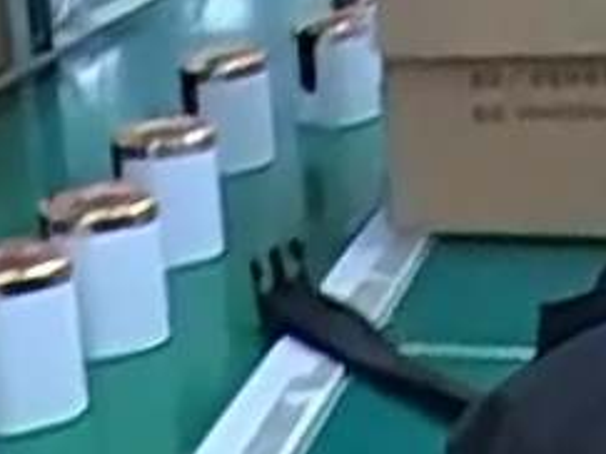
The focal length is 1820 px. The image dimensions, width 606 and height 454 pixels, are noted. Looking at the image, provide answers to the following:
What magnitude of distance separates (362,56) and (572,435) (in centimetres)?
76.6

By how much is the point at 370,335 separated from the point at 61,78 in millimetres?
849

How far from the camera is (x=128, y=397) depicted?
859 mm

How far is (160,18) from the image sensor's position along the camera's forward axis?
6.469 ft

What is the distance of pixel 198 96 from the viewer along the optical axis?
3.731 ft

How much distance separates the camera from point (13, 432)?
78.2 centimetres

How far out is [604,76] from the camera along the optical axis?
94.8 cm

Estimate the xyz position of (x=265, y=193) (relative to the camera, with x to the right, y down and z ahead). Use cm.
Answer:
(-2.5, -2.2, 118.8)

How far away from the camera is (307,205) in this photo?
1273 mm

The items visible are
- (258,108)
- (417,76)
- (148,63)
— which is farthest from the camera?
(148,63)

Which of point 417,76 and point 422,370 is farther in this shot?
point 417,76

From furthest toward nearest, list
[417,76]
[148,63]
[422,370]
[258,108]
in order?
[148,63], [258,108], [417,76], [422,370]

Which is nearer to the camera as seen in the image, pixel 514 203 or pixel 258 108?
pixel 514 203

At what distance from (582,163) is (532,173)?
0.109 feet

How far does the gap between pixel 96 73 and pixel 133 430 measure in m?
0.862

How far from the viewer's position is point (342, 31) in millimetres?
1305

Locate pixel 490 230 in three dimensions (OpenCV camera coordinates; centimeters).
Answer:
(10.3, 0.2, 101.1)

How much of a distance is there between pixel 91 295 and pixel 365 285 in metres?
0.151

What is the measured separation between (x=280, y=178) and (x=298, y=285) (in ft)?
1.117

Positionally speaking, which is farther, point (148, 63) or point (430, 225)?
point (148, 63)

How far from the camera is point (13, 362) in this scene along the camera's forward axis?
78.2cm

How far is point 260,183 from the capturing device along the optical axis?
1.176 m

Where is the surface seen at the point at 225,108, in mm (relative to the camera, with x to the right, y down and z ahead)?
(-49, -75, 1150)
